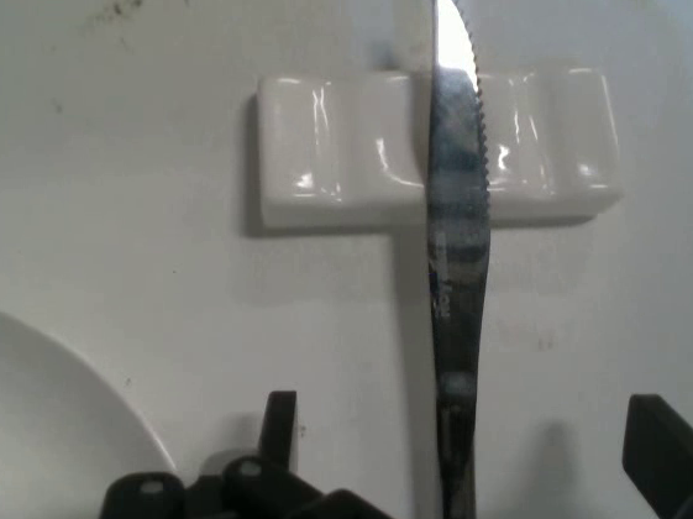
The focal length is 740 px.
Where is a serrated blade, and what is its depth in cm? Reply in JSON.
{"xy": [460, 231], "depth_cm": 20.9}
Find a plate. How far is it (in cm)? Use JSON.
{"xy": [31, 435], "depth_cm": 19.9}
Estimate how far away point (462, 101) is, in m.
0.209
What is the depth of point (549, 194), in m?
0.211
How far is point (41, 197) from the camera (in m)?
0.218
